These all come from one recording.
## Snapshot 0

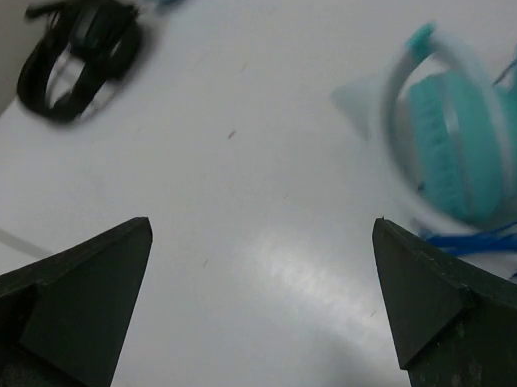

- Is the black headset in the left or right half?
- Left.
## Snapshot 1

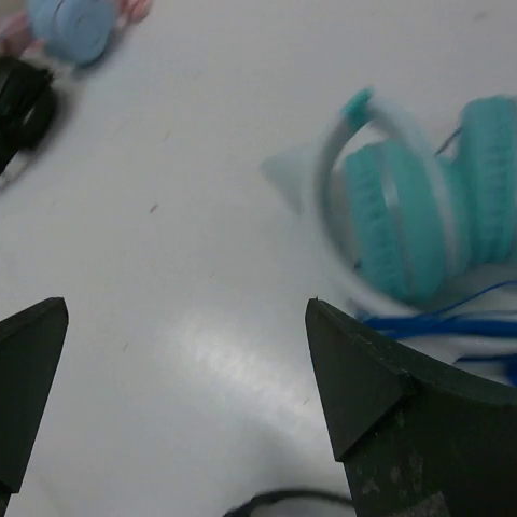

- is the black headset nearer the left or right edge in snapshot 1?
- Left.
